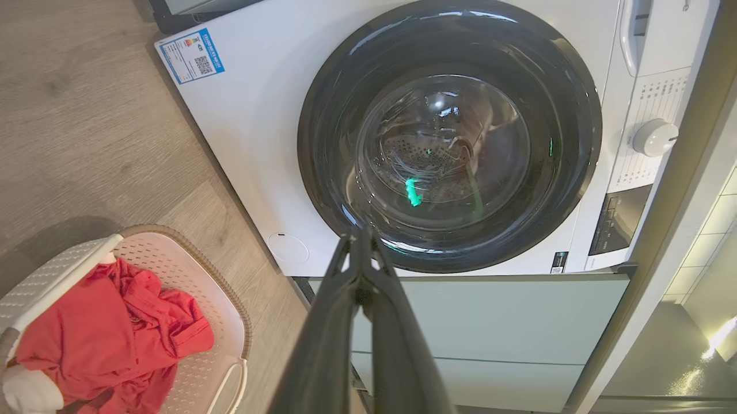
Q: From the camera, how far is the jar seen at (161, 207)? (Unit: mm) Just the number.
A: No jar visible.
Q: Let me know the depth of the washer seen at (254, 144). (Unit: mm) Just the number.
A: 552
